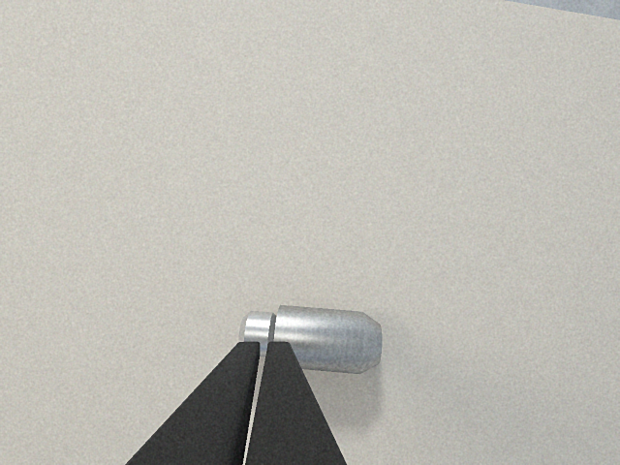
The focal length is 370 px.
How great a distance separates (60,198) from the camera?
0.176m

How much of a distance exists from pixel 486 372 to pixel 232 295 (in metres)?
0.111

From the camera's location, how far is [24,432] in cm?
15.0

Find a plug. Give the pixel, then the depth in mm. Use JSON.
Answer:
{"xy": [319, 336], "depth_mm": 135}

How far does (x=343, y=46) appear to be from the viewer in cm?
19.6

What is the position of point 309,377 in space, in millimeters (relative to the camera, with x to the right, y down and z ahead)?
(0, 60, 154)

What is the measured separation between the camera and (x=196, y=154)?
18.1 cm

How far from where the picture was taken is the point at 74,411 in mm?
152

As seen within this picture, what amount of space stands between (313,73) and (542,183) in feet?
0.405

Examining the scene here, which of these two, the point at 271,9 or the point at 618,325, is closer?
the point at 618,325

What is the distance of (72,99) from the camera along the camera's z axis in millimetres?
190

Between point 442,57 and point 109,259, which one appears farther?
point 442,57

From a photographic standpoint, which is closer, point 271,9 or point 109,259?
point 109,259

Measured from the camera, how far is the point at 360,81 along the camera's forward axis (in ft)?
0.624

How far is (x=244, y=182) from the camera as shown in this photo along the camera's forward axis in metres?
0.177

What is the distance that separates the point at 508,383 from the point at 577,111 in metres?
0.135

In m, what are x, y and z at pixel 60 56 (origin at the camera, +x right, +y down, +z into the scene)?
(-0.132, -0.093, 0.197)

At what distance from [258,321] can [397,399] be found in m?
0.065
